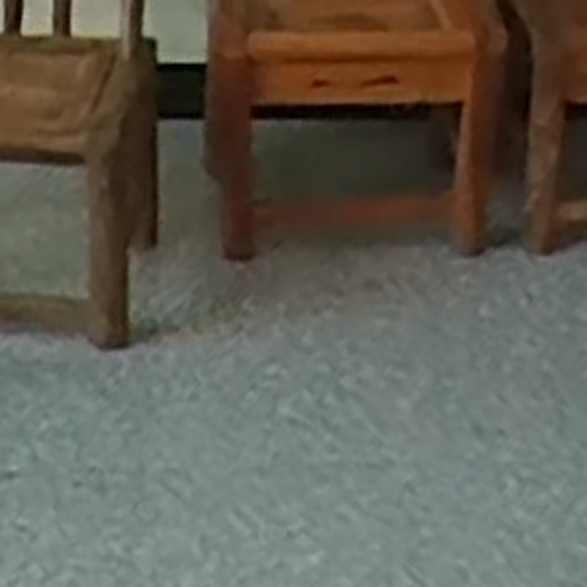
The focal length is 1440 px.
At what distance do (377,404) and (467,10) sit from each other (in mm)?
493

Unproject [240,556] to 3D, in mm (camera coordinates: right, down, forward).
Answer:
(-51, 252, 1409)

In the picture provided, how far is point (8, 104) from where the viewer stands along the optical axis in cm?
156.2

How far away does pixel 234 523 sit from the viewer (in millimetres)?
1444

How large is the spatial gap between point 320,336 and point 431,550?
358mm

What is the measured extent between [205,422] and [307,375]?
0.138 metres

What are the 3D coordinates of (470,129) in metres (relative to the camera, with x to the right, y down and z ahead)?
(0.218, -0.201, 1.752)

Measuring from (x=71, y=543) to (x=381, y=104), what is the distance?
0.662 meters

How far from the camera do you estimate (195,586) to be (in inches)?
53.98

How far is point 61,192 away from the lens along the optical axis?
6.150ft

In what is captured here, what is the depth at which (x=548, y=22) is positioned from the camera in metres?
1.774

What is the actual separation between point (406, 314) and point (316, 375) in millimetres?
153

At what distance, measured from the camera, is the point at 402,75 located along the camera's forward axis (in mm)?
1711

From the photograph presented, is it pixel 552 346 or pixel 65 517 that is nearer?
pixel 65 517

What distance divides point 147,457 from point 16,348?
24.0 cm

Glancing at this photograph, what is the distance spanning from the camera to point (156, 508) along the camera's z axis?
1.451 metres

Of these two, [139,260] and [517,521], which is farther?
[139,260]

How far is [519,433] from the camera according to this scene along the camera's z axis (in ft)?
5.107

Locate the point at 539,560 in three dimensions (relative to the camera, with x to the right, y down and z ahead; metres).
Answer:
(0.236, 0.256, 1.409)

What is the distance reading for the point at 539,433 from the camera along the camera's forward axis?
1.559 metres
